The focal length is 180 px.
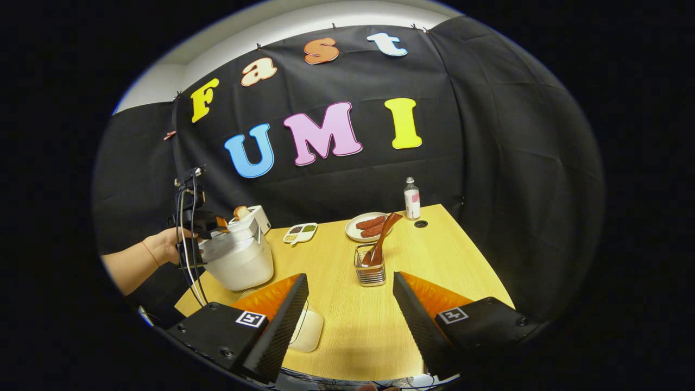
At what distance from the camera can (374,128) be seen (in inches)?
30.45

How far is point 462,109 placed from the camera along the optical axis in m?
0.674

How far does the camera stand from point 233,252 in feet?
1.303

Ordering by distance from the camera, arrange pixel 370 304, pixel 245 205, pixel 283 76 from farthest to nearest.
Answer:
pixel 245 205 > pixel 283 76 > pixel 370 304

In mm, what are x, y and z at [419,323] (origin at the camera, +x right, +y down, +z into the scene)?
(42, 83, 71)

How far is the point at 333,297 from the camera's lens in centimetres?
39.5

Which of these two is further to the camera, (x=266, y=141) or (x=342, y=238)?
(x=266, y=141)

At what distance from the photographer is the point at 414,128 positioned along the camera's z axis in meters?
0.764

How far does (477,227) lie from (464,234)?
1.609ft

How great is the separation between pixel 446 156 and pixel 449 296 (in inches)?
36.00

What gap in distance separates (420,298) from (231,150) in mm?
1082

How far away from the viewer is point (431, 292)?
0.096 metres

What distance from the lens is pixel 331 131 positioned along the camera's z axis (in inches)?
30.83

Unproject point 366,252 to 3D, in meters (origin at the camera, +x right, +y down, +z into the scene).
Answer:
(0.048, 0.162, 0.454)

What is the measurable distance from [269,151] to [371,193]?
0.596 meters

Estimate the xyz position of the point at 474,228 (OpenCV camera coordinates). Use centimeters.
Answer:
(75.9, 19.9, 83.9)

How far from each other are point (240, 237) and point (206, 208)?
2.344ft

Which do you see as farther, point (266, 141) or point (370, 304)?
point (266, 141)

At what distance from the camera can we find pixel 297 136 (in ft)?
2.596

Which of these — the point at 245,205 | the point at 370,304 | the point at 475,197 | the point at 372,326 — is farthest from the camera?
the point at 245,205

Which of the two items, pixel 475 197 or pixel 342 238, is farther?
pixel 475 197

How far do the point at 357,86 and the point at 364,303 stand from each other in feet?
3.236

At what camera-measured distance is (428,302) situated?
8.5cm
